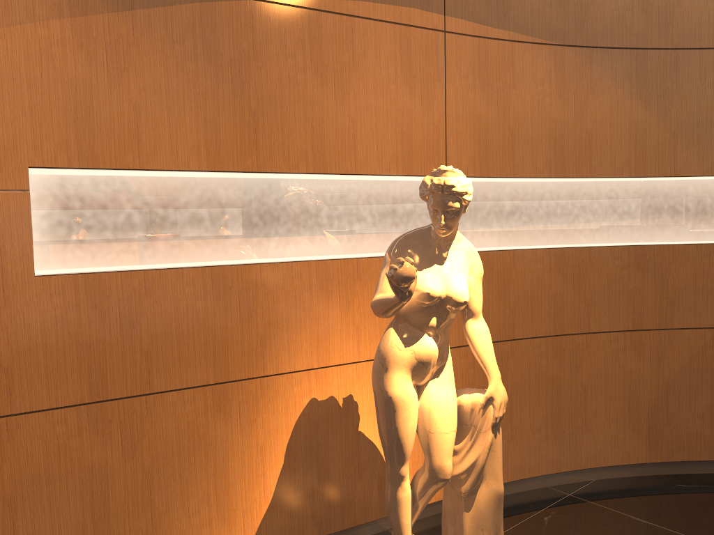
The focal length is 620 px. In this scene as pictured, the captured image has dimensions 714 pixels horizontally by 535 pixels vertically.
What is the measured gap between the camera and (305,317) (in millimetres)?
2888

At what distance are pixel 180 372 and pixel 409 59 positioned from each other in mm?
1863

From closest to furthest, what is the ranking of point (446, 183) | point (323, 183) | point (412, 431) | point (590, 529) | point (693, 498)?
point (446, 183) < point (412, 431) < point (323, 183) < point (590, 529) < point (693, 498)

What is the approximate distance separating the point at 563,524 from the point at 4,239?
2.98 metres

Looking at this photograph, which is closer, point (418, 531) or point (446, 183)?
point (446, 183)

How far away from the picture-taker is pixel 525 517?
337 cm

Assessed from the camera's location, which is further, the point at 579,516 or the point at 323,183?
the point at 579,516

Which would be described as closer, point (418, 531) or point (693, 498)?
point (418, 531)

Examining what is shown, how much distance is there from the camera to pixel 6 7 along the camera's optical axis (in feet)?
7.29

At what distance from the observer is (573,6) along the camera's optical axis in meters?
3.51

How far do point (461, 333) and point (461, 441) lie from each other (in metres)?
0.84

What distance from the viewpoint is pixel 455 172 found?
2.35 m

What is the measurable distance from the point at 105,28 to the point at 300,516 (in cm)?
229

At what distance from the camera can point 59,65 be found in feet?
7.61

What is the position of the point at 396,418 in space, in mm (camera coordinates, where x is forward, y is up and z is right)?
(2470, -603, 157)

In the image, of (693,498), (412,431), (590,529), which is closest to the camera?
(412,431)

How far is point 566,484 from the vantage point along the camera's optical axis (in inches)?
148

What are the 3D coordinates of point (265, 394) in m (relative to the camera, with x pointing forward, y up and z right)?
(2.81, -0.58, -0.42)

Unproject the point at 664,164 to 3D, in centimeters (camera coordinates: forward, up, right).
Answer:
(367, 61, 183)

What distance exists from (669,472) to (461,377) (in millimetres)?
1628

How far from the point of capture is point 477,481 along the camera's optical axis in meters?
2.56

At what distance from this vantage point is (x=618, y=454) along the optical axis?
3.78 metres

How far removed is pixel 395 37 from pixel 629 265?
6.35ft
